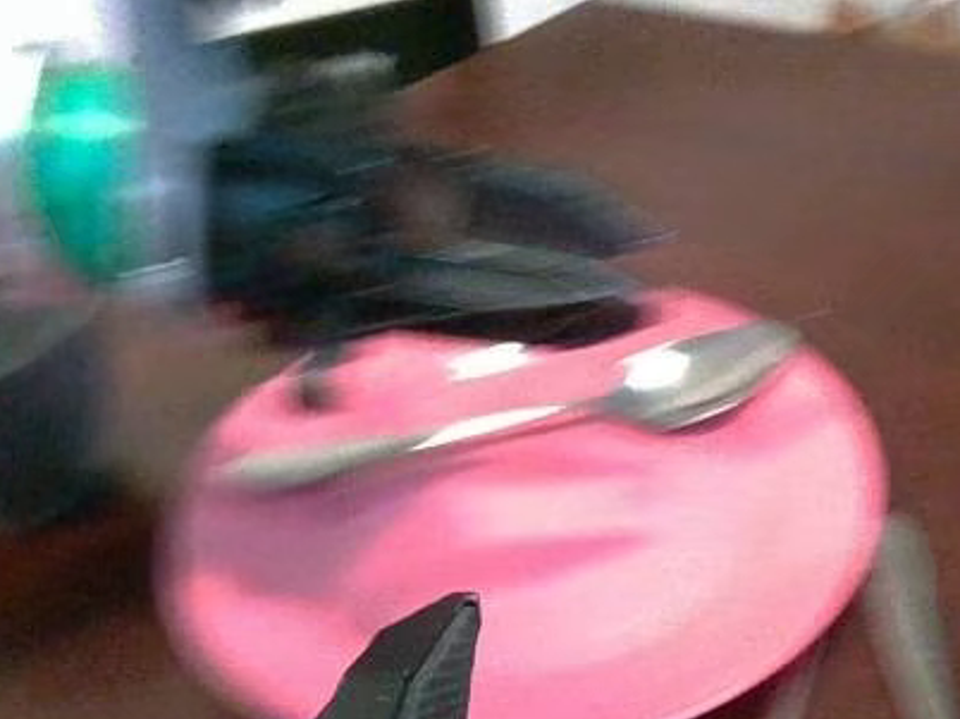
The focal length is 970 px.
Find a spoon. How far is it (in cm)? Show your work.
Location: (688, 380)
Edges: (256, 490), (787, 357)
Size in pixels = √((787 − 256)² + (490 − 357)²) = 547 px
Real size ≈ 17.7 cm
Distance from the camera = focal length × real size / size in pixels = 970 × 17.7 / 547 = 31.4 cm
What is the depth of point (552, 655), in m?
0.247
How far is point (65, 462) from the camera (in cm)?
30.0
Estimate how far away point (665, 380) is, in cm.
33.2
